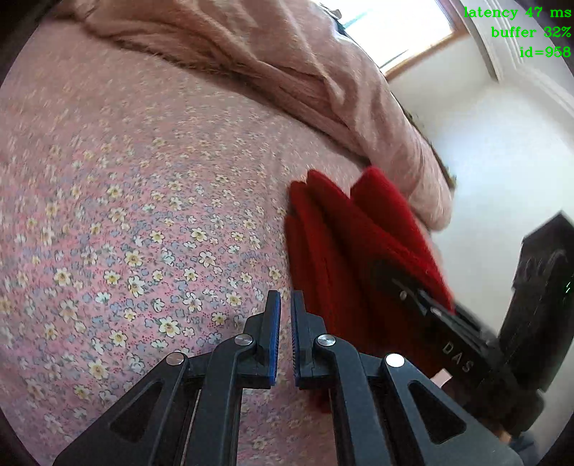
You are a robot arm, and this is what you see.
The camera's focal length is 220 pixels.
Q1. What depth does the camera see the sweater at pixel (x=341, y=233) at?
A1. Approx. 20.2 centimeters.

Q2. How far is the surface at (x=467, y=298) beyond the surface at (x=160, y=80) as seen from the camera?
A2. Approx. 108.8 centimeters.

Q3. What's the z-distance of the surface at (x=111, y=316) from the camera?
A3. Approx. 9.0 centimeters.

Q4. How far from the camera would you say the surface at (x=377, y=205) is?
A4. Approx. 19.1 centimeters.

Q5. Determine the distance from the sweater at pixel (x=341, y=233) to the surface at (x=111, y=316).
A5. Approx. 19.3 centimeters.

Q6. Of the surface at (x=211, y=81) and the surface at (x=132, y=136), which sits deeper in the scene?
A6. The surface at (x=211, y=81).

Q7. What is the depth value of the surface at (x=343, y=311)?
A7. Approx. 16.9 centimeters.

